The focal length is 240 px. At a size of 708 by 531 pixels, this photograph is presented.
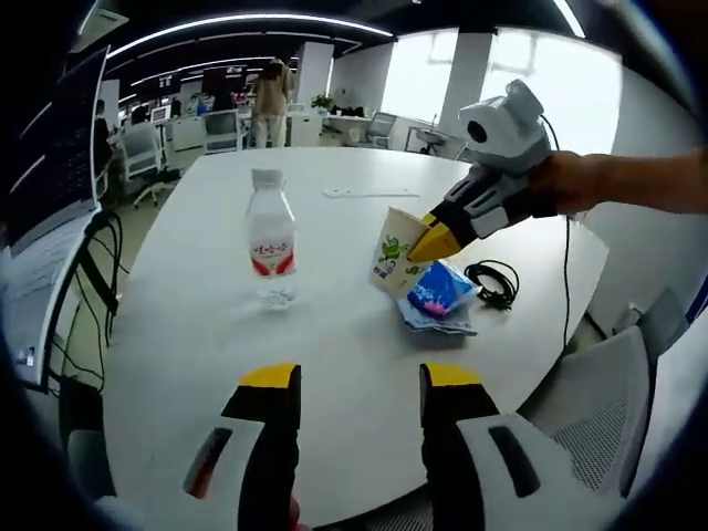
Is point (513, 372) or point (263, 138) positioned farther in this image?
point (263, 138)

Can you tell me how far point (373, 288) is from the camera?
34.0 centimetres

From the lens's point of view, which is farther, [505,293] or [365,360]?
[505,293]

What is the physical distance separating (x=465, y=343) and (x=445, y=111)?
3.39m

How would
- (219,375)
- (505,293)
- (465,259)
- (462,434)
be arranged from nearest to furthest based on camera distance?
1. (462,434)
2. (219,375)
3. (505,293)
4. (465,259)

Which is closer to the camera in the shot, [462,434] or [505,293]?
[462,434]

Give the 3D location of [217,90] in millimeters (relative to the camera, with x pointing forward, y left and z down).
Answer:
(2011, 1911, -2317)

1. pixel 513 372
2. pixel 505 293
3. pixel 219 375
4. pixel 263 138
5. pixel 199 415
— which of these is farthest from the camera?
pixel 263 138

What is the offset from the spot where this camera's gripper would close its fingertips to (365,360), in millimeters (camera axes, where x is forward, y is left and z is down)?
(124, -8, 58)

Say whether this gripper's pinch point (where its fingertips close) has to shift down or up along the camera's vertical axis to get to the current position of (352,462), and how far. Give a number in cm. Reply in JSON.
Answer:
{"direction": "down", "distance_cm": 13.2}

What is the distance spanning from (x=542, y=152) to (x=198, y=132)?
5.54 meters

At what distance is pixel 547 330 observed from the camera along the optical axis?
31.5cm

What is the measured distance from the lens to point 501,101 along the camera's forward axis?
0.13m

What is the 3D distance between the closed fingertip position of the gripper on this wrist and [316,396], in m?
0.12

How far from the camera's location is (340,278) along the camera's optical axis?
346 mm

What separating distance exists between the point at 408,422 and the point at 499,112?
0.30 m

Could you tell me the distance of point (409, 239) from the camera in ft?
0.71

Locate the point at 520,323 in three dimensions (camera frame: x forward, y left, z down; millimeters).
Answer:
(323, -272, 101)

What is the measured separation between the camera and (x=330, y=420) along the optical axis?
0.617 ft

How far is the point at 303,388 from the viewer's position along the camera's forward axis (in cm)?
21.0

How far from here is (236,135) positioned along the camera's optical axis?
2016 mm

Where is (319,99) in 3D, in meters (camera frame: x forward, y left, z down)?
(2.968, 0.655, -2.592)

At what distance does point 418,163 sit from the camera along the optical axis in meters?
1.05

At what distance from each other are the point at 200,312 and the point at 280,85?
274.9 cm

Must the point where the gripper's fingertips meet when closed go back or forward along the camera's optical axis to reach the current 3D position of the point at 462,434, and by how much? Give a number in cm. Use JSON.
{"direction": "back", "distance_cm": 7.1}

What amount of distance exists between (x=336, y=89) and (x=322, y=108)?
118.57 inches

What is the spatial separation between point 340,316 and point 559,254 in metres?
0.76
